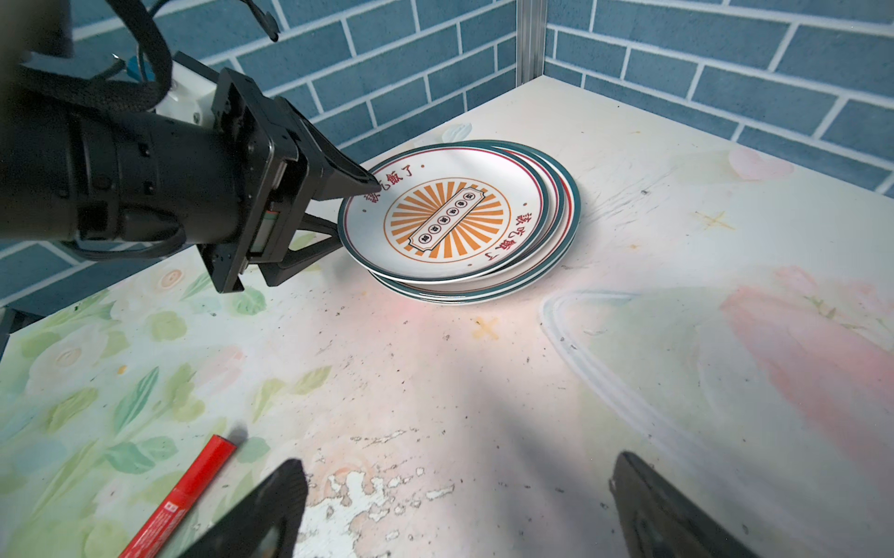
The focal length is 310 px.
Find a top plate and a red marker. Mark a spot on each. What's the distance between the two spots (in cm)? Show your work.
Top plate: at (457, 212), depth ≈ 28.6 cm
Red marker: at (150, 539), depth ≈ 18.1 cm
Difference across the image ≈ 27.0 cm
Depth difference = 28.6 − 18.1 = 10.5 cm
Distance = √(difference across the image² + depth difference²) = √(27.0² + 10.5²) = 29.0 cm
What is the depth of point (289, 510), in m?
0.08
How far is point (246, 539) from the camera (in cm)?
6.8
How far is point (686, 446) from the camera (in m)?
0.18
